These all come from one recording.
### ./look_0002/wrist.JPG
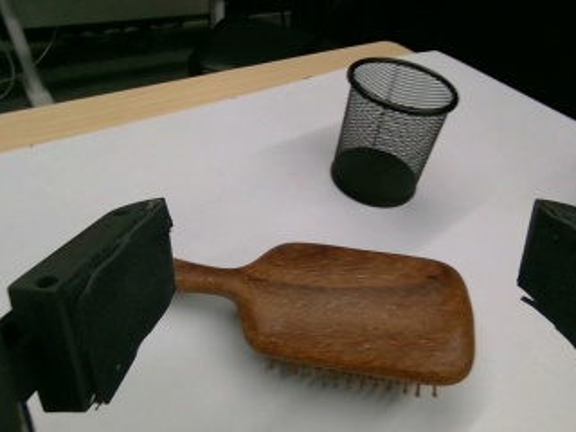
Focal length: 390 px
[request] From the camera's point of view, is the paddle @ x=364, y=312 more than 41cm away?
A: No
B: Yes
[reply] A
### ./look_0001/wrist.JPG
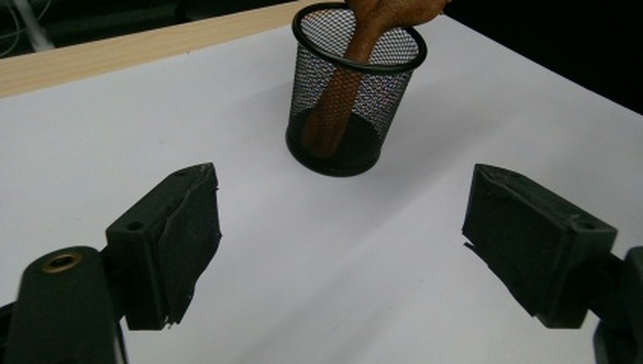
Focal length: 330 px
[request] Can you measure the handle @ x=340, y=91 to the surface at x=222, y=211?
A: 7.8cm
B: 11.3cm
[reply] B
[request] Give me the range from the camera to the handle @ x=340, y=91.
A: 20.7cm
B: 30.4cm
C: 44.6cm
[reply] A
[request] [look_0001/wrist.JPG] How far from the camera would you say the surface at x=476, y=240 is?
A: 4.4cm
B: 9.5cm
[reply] B
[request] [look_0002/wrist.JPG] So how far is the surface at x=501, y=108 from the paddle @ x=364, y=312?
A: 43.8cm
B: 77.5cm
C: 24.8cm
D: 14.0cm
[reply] A
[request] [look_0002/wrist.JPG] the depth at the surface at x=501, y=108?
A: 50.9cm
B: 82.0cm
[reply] A
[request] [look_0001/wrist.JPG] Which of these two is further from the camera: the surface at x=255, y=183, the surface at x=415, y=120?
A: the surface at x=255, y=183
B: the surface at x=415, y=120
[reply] B
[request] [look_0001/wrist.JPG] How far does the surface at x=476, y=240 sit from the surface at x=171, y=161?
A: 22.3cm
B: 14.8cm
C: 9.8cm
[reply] A
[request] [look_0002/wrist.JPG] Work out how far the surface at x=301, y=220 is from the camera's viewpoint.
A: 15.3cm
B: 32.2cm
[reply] B
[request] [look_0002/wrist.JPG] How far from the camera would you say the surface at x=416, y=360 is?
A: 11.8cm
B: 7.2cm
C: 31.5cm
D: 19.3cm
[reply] D
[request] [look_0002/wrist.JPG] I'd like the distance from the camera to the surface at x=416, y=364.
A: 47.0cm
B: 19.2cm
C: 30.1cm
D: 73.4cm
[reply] B
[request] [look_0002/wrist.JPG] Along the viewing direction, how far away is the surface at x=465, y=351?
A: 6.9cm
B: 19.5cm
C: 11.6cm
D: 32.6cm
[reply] B
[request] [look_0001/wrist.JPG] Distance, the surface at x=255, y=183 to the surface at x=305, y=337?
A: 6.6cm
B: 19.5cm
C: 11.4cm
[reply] C
